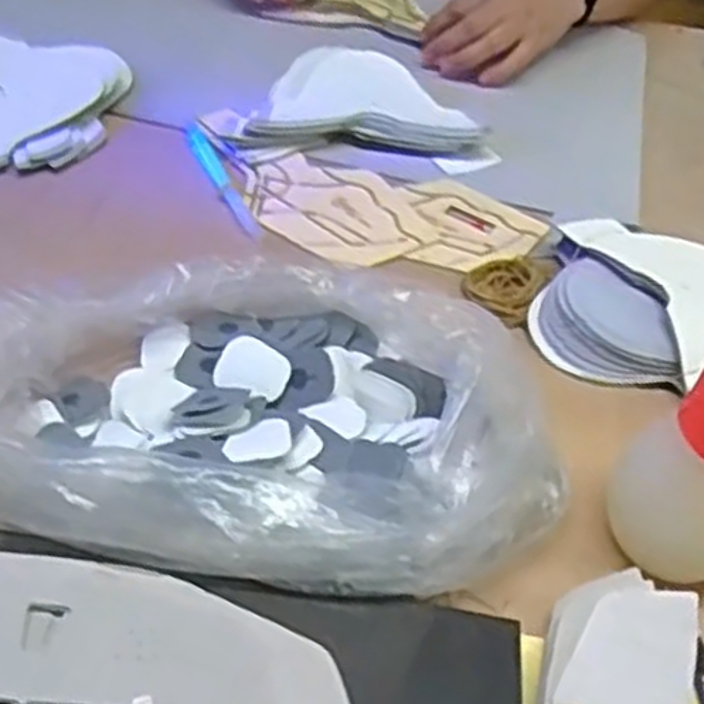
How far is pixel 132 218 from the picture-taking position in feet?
2.18

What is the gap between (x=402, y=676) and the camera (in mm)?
417

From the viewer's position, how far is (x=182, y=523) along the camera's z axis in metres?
0.44

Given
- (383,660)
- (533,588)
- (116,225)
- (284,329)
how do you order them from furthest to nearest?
(116,225) > (284,329) > (533,588) > (383,660)

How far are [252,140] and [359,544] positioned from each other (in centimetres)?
37.0

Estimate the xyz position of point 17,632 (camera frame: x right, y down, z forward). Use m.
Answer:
(-0.138, 0.116, 0.405)

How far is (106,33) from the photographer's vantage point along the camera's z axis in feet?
3.30

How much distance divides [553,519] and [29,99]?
0.47 metres

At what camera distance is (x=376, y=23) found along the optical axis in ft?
2.78

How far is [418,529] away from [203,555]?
0.314ft

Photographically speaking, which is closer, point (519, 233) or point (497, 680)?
point (497, 680)

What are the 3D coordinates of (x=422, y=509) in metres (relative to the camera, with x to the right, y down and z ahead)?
(0.032, 0.071, 0.448)

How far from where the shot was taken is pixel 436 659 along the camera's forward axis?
1.394 feet

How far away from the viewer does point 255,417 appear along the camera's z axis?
509 millimetres

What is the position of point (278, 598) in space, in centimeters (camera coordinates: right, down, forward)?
(-3.3, 10.9, 43.8)

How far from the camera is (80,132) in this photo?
0.69 metres

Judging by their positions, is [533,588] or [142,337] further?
[142,337]

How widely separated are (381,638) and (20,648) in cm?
15.1

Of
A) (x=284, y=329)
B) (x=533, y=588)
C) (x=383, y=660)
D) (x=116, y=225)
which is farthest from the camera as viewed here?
(x=116, y=225)

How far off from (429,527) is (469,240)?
27.8 cm

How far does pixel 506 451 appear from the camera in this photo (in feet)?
1.57

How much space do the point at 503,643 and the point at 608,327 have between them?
225mm

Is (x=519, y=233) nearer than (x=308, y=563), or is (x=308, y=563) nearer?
(x=308, y=563)
